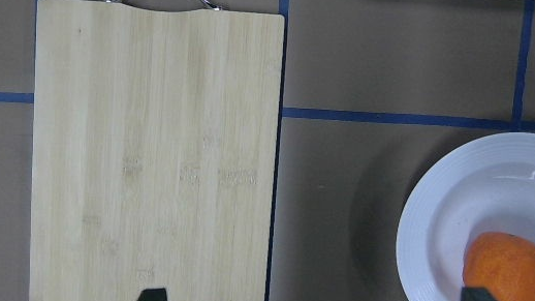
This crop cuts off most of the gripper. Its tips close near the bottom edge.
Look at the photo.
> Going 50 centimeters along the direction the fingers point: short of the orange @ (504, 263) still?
no
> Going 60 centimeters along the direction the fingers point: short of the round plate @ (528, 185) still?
no
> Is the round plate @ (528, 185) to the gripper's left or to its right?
right
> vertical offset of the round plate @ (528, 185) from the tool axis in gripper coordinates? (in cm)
3 down
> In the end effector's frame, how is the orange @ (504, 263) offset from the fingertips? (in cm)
20 to the right, 9 down, 26 forward
